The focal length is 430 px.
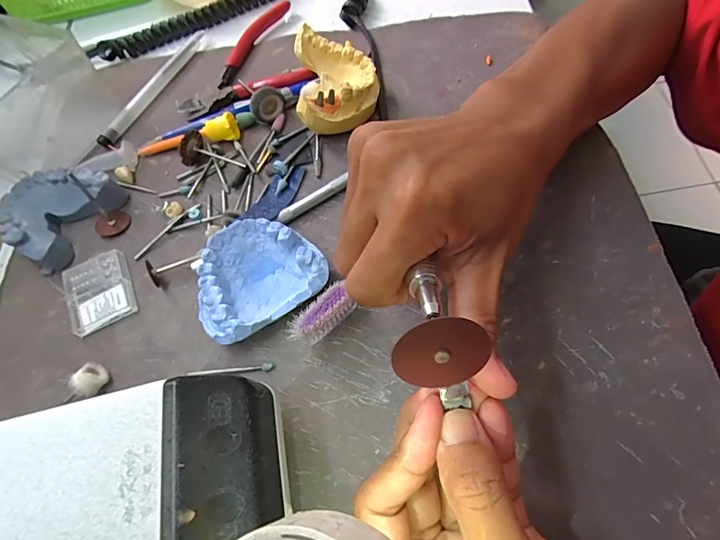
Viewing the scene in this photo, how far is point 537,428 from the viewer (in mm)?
199

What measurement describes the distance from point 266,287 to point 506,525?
0.17 m

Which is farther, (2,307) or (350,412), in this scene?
(2,307)

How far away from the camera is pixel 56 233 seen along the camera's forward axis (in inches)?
11.63

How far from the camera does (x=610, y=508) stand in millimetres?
180

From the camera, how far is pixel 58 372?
0.26m

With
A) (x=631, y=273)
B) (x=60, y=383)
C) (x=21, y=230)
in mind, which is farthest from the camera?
(x=21, y=230)

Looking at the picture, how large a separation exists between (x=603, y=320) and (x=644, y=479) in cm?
7.7

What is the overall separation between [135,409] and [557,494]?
0.588 ft

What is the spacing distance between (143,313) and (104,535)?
0.451 feet

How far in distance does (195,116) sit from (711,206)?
4.532 feet

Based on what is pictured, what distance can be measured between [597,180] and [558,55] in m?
0.08

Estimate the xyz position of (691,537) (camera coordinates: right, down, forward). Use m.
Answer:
(0.143, 0.115, 0.169)

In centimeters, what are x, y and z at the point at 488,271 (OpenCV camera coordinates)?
(5.4, 0.1, 17.3)

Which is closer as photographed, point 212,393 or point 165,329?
point 212,393

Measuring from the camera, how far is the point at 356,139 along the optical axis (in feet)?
0.60

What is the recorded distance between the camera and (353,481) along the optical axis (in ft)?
0.67

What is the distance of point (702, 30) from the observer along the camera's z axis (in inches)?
10.34

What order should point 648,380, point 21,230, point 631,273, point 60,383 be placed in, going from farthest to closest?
point 21,230 > point 60,383 > point 631,273 > point 648,380

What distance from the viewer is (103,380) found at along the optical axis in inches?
9.61

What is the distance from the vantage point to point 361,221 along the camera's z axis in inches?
6.88

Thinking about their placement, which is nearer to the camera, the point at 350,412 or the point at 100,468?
the point at 100,468

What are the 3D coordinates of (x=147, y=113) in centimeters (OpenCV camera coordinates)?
(-15.9, -11.9, 34.6)
